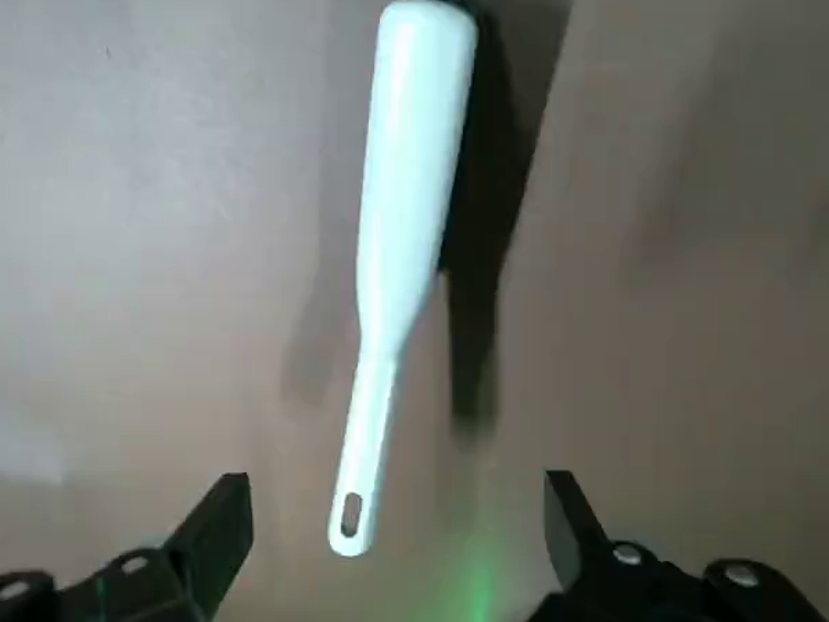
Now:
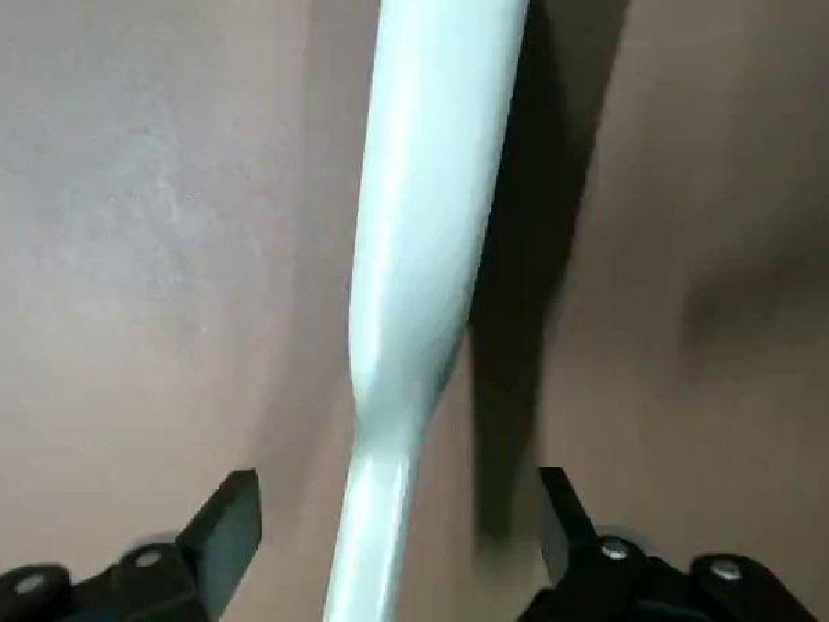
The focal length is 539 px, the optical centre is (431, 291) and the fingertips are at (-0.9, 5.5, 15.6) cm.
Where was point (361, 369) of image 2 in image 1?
[364, 310]
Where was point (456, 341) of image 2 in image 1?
[426, 297]
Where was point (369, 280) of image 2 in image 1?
[368, 261]
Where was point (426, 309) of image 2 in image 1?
[403, 288]
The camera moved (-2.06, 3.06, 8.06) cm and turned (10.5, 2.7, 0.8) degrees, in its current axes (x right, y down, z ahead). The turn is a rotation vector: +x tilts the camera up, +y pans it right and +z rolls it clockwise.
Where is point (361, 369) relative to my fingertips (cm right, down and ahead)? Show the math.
Match in image 1: (364, 310)
Lens distortion: small
Corrected for the turn = (364, 310) rotated by (-10.5, -2.7, -0.8) degrees = (337, 412)
Shift in y = 412 − 369 = 43 px
Pixels from centre = 412 − 291 = 121 px
Depth = (focal length × move down − pixels from centre × move ahead) ÷ shift = (539 × 3.06 − 121 × 8.06) ÷ 43 = (1649.34 − 975.26) ÷ 43 = 674.08 ÷ 43 = 15.7 cm
Right of the camera = (x − centre x) × depth ÷ focal length = (361 − 431) × 15.7 ÷ 539 = -2.0 cm
Down from the camera = (y − centre y) × depth ÷ focal length = (369 − 291) × 15.7 ÷ 539 = 2.3 cm
From the fingertips = (right, down, depth) − fingertips = (-2.0, 2.3, 15.7) − (-0.9, 5.5, 15.6) = (-1.1, -3.2, 0.1) cm
Between the fingers? no
